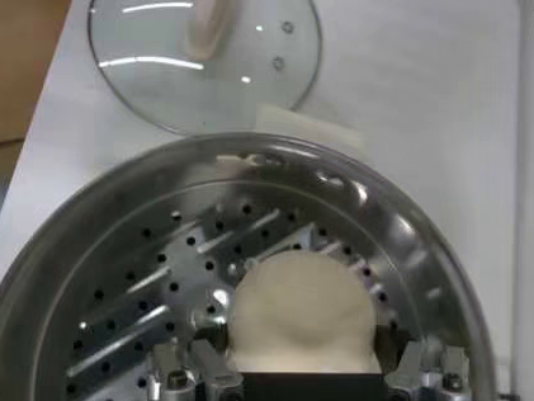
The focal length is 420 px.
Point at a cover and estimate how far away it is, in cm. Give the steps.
Location: (253, 57)
Opposite edges: (99, 67), (319, 67)
Size in the image = 319 − 99 = 220 px
Physical size ≈ 25.1 cm
Depth = focal length × physical size ÷ size in the image = 420 × 25.1 ÷ 220 = 47.9 cm
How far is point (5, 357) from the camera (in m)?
0.243
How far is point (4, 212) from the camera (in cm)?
40.8
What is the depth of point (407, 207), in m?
0.291
